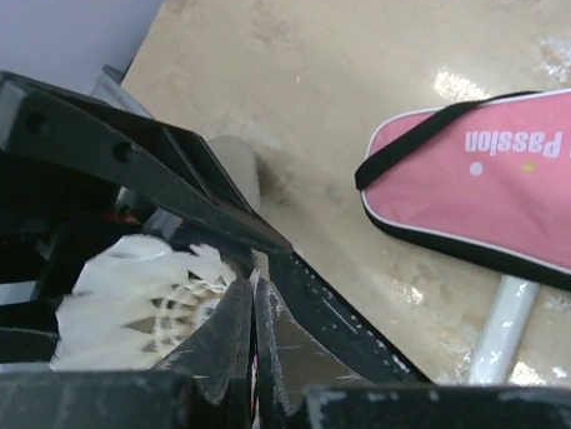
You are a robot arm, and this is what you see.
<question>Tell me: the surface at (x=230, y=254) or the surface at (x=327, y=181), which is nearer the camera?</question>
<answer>the surface at (x=230, y=254)</answer>
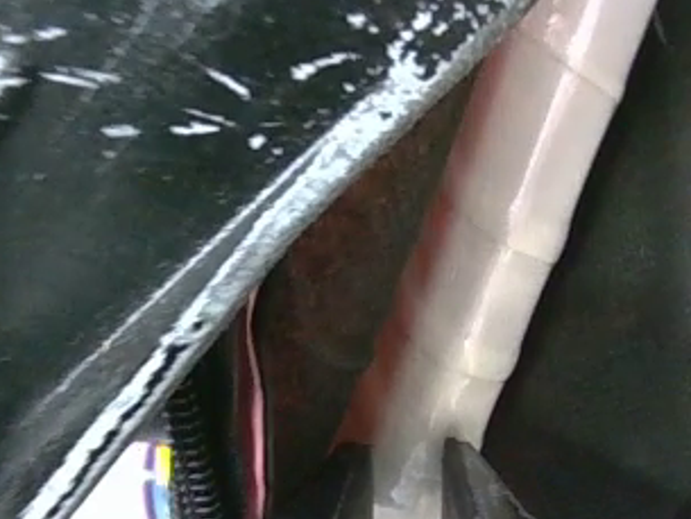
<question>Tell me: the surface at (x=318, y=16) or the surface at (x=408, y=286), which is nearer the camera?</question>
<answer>the surface at (x=318, y=16)</answer>
